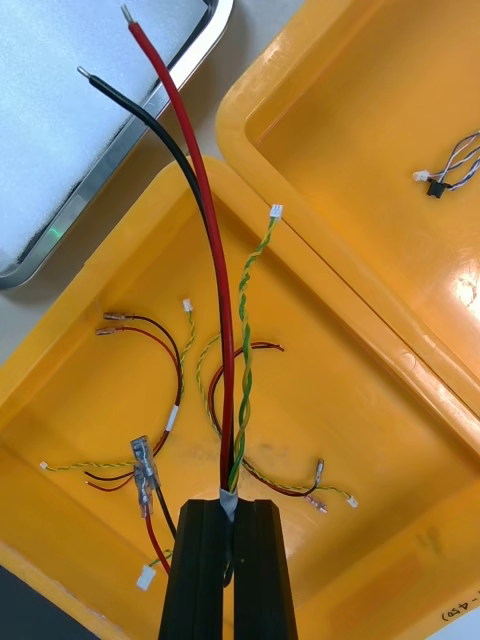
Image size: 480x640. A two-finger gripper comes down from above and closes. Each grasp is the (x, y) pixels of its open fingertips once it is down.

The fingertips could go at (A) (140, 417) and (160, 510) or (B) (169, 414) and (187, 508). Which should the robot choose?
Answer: A

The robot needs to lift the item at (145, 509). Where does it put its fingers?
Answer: [[131, 465], [177, 466]]

